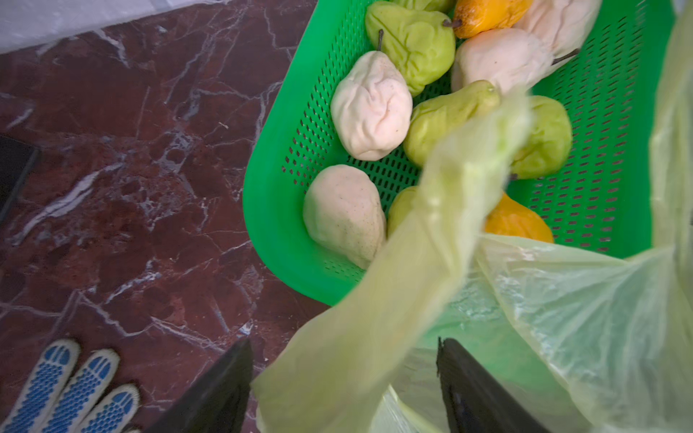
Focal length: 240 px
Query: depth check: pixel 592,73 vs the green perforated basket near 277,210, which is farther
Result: My answer is pixel 592,73.
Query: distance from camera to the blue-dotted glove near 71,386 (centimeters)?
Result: 21.5 cm from the camera.
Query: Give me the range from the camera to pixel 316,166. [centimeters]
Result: It's roughly 22.6 cm from the lens.
